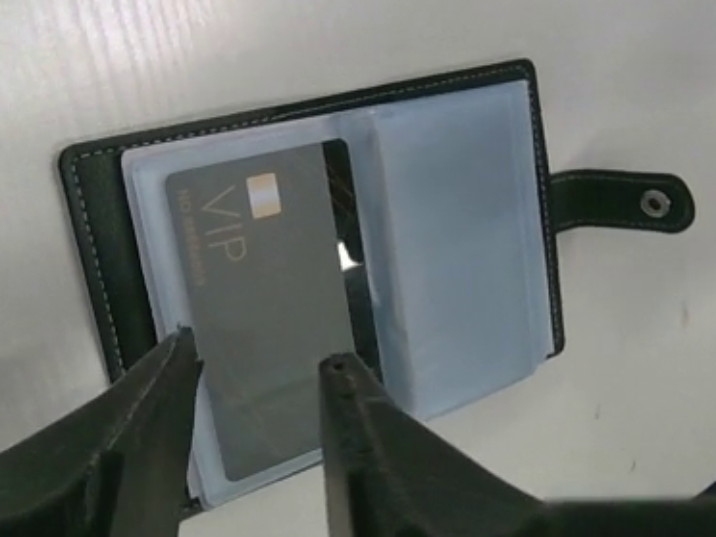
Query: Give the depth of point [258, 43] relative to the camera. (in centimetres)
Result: 20.5 centimetres
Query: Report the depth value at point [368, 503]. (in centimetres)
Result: 7.4 centimetres
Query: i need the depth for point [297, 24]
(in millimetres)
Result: 211 millimetres
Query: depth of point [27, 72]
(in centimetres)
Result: 17.2 centimetres
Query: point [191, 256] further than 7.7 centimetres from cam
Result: yes
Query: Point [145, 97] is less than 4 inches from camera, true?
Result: no
